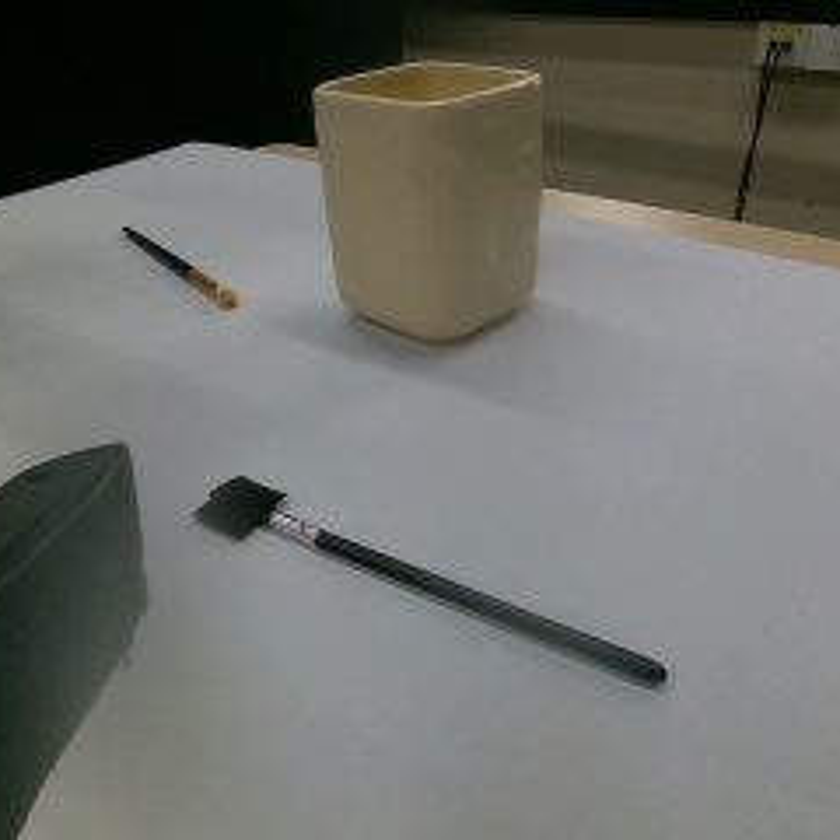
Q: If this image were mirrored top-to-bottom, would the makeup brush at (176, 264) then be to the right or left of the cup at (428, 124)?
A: left
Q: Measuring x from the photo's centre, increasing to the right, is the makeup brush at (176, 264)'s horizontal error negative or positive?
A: negative
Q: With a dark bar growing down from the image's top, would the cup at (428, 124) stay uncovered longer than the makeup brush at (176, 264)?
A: no
